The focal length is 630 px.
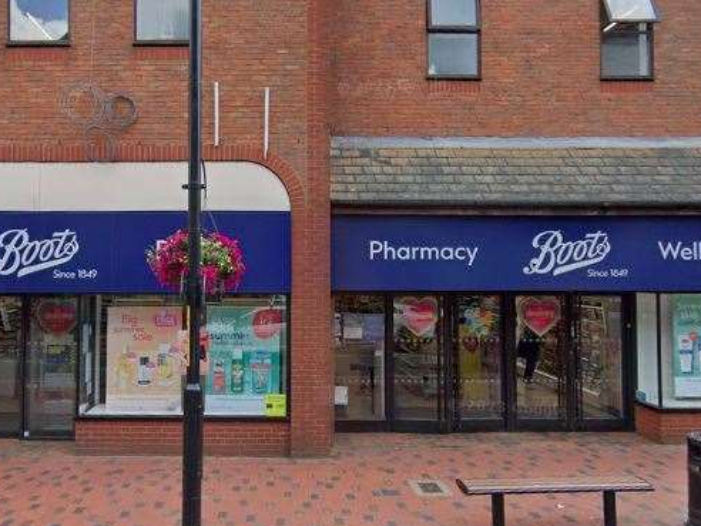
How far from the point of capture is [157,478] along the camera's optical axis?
743 cm

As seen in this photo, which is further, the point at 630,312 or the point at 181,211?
the point at 630,312

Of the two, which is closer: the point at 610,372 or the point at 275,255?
the point at 275,255

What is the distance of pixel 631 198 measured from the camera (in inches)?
356

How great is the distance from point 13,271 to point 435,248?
5.72 m

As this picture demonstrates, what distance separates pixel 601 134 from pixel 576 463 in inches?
199

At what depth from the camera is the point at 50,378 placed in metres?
9.27

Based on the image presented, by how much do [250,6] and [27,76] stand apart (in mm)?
3188

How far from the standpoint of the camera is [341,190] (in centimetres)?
885

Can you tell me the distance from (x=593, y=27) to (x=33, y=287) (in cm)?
919

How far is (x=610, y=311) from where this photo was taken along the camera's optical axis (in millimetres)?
10401

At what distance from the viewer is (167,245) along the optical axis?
646 cm

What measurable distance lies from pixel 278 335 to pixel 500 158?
4202 mm

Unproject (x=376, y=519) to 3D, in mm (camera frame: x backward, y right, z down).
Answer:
(-6359, 255, 2562)

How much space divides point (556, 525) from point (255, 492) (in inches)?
124

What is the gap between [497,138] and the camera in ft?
32.9

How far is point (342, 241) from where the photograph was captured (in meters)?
8.88

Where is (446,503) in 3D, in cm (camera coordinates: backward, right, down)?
(-683, 102, 257)

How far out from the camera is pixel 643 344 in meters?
10.0

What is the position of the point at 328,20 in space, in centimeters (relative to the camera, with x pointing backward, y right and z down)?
(-932, -34, -356)
